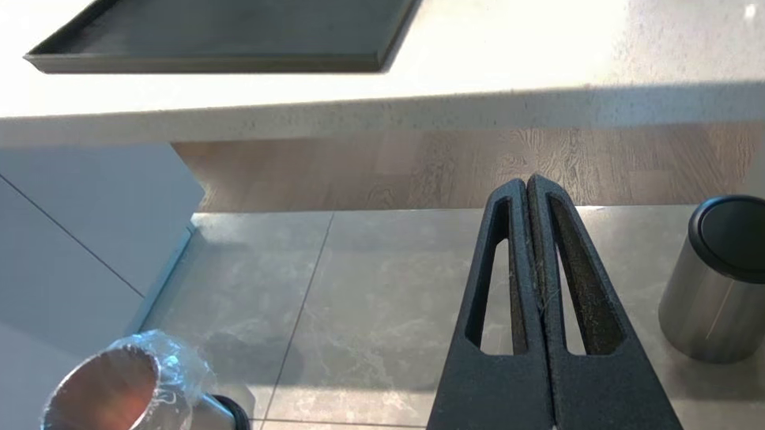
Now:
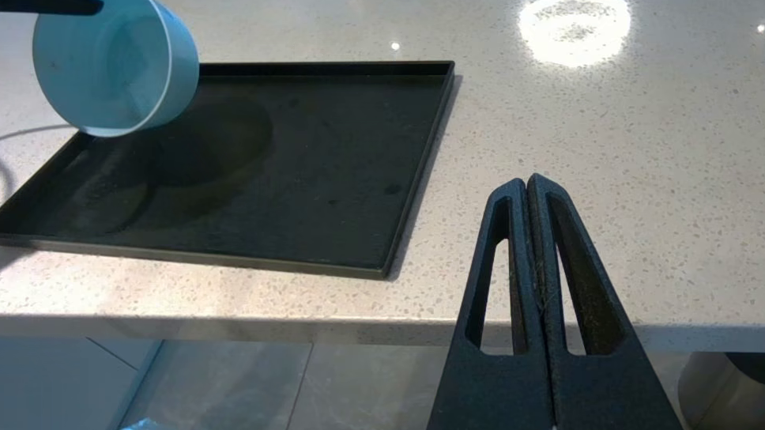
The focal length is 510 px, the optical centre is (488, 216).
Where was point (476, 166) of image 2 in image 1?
[459, 3]
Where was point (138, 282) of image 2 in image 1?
[163, 87]
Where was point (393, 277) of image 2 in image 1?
[385, 71]
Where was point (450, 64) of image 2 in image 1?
out of view
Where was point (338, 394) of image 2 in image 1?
[336, 321]
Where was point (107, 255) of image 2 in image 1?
[135, 74]
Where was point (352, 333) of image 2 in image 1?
[349, 113]
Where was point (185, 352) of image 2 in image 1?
[189, 288]
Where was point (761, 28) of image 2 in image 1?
out of view
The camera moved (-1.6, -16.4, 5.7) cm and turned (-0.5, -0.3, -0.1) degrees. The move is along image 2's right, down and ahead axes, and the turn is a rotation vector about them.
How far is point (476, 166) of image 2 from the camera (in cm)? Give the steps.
In image 1: (459, 3)
Lens distortion: small
Corrected for the turn = (459, 3) rotated by (0.5, 0.3, 0.1) degrees = (462, -2)
Disparity in y = -2 − 166 = -168 px
Pixels from centre = -2 − 216 = -218 px
Depth = (focal length × move down − pixels from centre × move ahead) ÷ disparity = (510 × (-16.4) − (-218) × 5.7) ÷ (-168) = (-8364 − (-1242.6)) ÷ (-168) = -7121.4 ÷ (-168) = 42.4 cm
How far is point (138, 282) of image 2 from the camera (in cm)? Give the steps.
In image 1: (163, 87)
Lens distortion: small
Corrected for the turn = (163, 87) rotated by (0.5, 0.3, 0.1) degrees = (166, 82)
Disparity in y = 82 − 282 = -200 px
Pixels from centre = 82 − 216 = -134 px
Depth = (focal length × move down − pixels from centre × move ahead) ÷ disparity = (510 × (-16.4) − (-134) × 5.7) ÷ (-200) = (-8364 − (-763.8)) ÷ (-200) = -7600.2 ÷ (-200) = 38.0 cm
